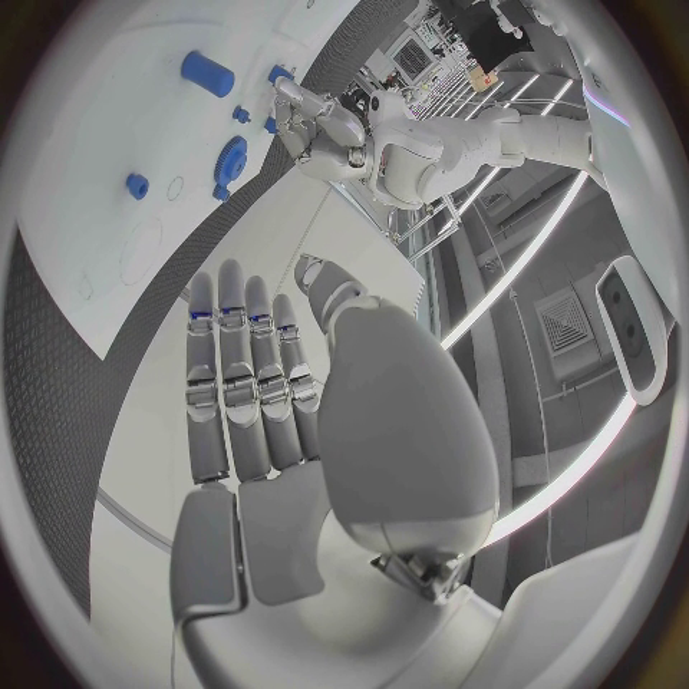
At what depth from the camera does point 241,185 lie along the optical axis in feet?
1.024

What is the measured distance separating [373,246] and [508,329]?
2.383m

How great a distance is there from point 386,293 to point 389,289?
37 millimetres

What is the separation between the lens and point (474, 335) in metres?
2.499

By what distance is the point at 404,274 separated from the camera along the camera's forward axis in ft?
4.758

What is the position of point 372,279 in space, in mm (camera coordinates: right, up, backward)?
(251, 400, -1435)

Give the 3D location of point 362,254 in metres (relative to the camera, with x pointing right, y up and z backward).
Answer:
(0.167, 0.526, -1.355)

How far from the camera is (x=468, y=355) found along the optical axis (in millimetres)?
2470

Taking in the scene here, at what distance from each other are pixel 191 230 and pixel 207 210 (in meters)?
0.037

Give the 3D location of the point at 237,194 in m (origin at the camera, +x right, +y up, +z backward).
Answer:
(-0.214, 0.253, -0.330)

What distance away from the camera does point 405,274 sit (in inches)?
57.17

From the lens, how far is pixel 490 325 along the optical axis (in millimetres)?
2286

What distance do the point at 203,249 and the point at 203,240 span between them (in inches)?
1.05

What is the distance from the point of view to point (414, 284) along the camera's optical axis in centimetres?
149.7

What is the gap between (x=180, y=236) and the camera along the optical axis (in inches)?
8.02

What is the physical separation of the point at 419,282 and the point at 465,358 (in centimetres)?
164.2

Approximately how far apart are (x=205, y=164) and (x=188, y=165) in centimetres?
3.6

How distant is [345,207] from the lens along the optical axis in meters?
1.224
